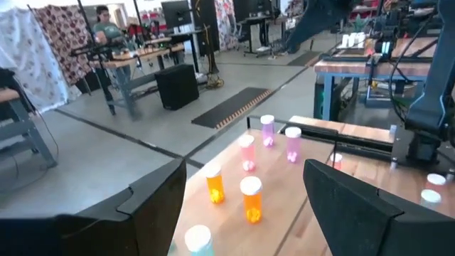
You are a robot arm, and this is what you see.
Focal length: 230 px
Query: Raising the minimum range of a depth filter until one of the pink bottle at (x=267, y=119) or the white cap at (x=250, y=183) is dropped, which goes first?
Result: The white cap
Query: Would the camera flash's light be weaker by the time it reached the pink bottle at (x=267, y=119) than at the white cap at (x=250, y=183)?
Result: Yes
